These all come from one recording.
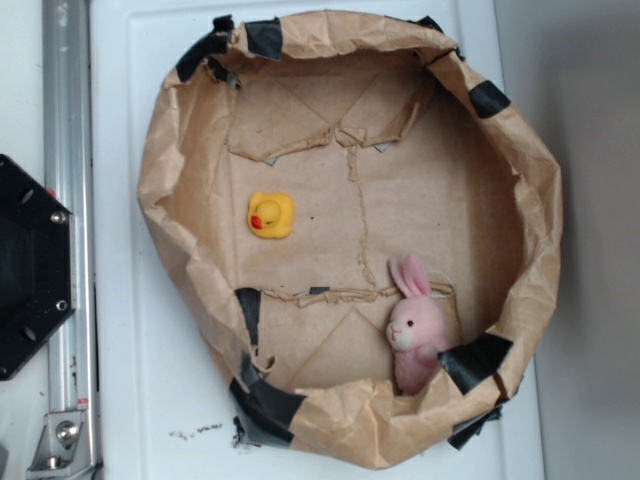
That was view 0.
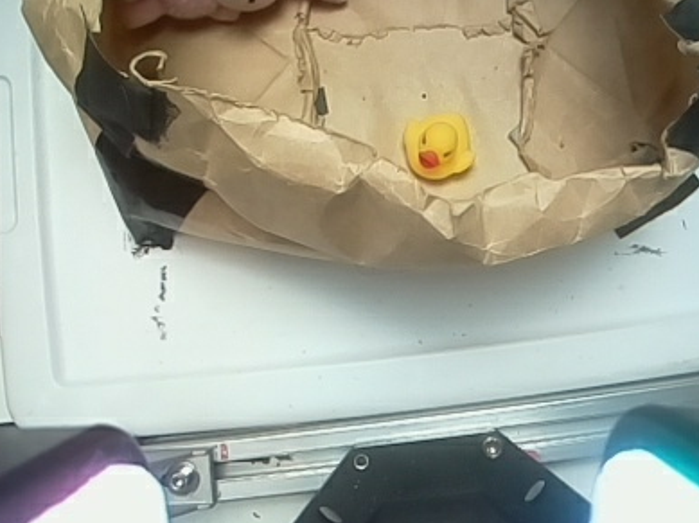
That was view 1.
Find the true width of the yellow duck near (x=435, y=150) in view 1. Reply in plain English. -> roughly 3.2 cm
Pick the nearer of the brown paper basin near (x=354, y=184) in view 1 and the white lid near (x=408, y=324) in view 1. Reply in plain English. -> The brown paper basin is nearer.
